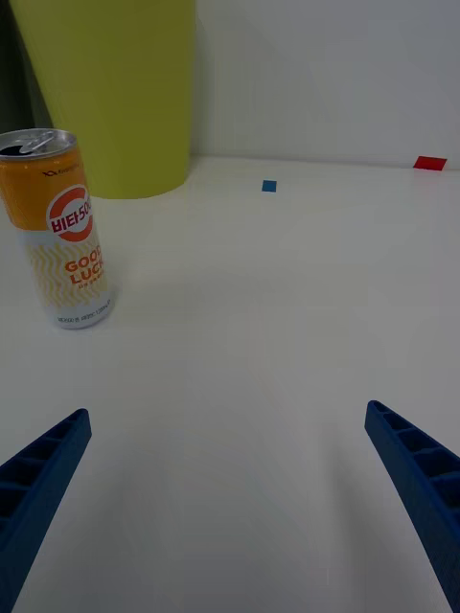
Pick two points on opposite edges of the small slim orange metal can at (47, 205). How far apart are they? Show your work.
True size ~ 13.6 cm
Edge pixels: (30, 129), (74, 328)
Size in the image = sqrt((74 - 30)**2 + (328 - 129)**2) = 204 px
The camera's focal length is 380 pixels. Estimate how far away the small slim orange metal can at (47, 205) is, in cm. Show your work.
Depth = focal length * true size / size in the image = 380 * 13.6 / 204 = 25.3 cm
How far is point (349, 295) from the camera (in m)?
0.330
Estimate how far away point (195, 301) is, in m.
0.318
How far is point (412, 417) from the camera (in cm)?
23.5
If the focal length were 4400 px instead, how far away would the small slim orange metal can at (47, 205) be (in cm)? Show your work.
Depth = focal length * true size / size in the image = 4400 * 13.6 / 204 = 293.3 cm
